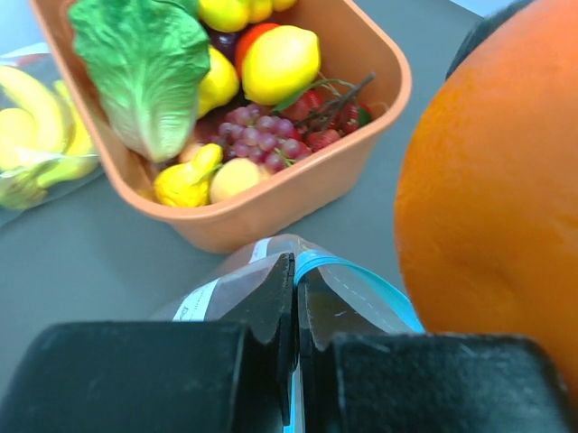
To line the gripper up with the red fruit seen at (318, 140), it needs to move 0.023 m right.
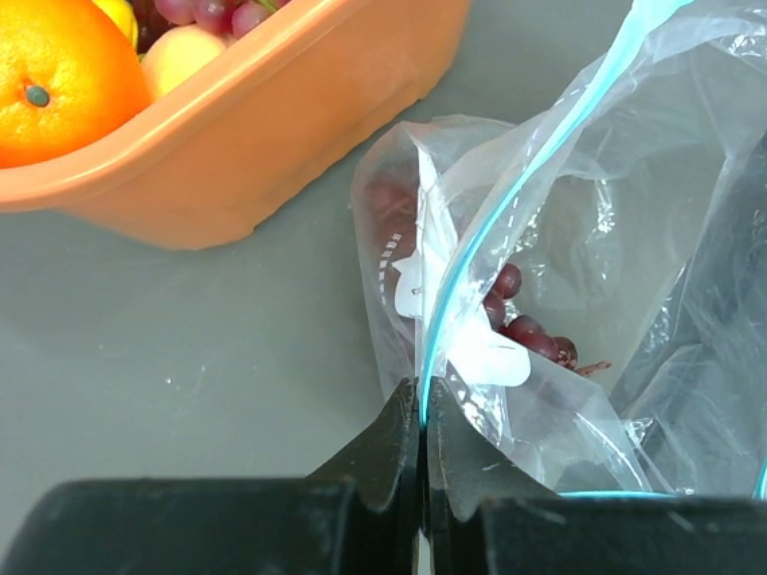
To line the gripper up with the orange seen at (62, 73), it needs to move 0.121 m left.
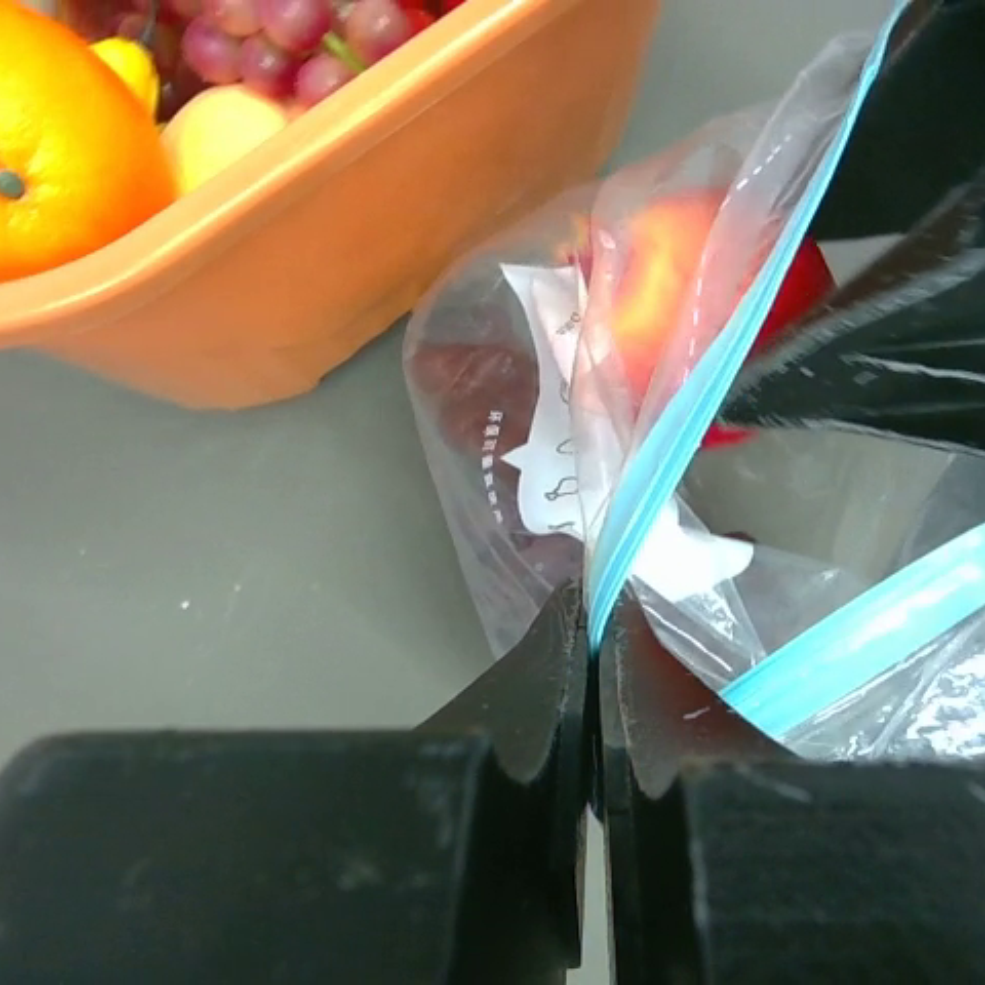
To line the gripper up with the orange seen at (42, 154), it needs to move 0.128 m left.
